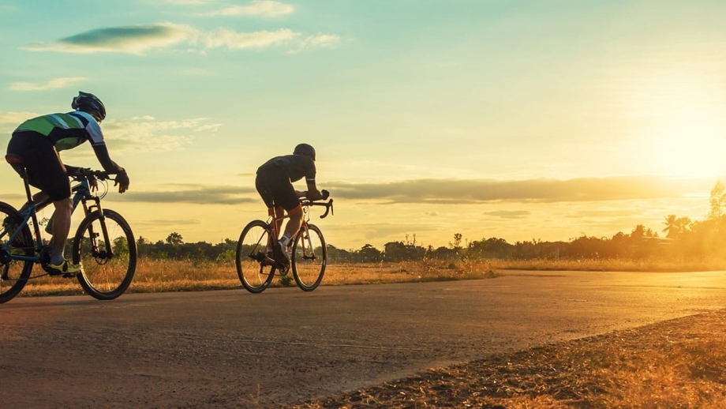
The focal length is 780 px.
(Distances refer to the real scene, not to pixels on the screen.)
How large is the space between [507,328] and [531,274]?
16.9 metres

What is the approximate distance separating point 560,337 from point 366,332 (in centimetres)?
155

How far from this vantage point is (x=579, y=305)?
9.20 metres

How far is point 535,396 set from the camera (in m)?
4.04

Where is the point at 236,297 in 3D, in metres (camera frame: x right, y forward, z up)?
(-1.52, 9.38, -1.11)

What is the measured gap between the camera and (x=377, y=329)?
6.37 metres

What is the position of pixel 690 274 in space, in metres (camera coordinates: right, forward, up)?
(9.68, 23.05, -2.06)

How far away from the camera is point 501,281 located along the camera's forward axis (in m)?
15.5

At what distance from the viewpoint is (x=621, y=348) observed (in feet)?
18.6

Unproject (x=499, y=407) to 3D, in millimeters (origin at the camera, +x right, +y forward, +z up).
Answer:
(663, 3805, -990)

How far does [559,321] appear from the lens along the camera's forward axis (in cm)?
733

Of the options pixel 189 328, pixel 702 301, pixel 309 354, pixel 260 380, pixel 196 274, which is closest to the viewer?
pixel 260 380

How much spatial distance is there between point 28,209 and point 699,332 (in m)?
6.43

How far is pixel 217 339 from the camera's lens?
5.68 metres

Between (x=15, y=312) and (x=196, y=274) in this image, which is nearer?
(x=15, y=312)

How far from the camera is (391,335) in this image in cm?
604

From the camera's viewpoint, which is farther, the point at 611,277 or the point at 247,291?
the point at 611,277

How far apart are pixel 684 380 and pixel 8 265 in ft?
20.9

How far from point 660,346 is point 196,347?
11.2 ft

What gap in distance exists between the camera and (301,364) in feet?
15.7

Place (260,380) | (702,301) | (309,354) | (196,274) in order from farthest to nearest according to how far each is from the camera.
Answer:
(196,274) > (702,301) > (309,354) > (260,380)

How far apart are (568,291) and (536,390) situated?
776cm
